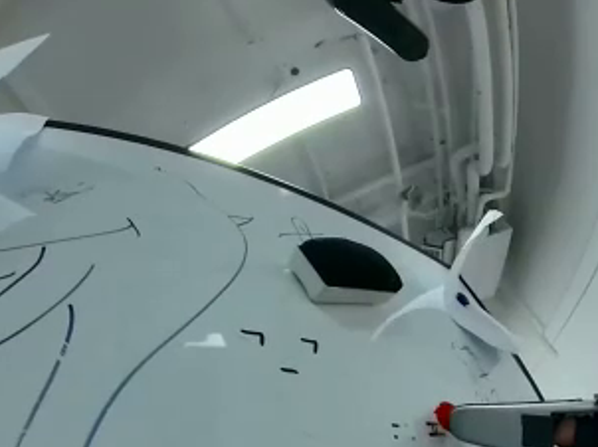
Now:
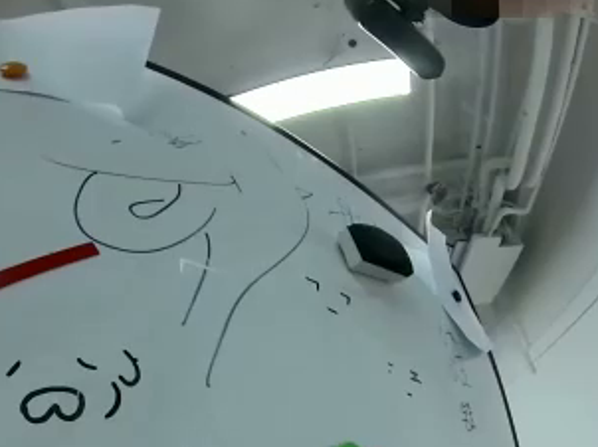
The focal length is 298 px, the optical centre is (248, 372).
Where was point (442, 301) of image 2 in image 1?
[449, 312]
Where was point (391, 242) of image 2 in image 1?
[363, 252]
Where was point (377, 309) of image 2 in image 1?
[361, 342]
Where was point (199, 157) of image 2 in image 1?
[85, 206]
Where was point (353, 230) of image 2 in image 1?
[307, 249]
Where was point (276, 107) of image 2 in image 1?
[234, 150]
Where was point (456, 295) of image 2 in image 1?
[461, 298]
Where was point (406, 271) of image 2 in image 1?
[394, 286]
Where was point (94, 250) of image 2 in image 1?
out of view
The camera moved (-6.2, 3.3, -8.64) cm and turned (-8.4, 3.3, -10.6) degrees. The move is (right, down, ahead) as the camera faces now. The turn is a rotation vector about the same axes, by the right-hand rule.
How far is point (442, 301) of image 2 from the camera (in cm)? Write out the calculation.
In image 1: (449, 312)
Lens distortion: too large to triangulate
Depth by eye ≈ 48.8 cm
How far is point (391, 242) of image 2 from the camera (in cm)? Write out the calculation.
In image 1: (363, 252)
Lens distortion: too large to triangulate
Depth by eye ≈ 33.6 cm
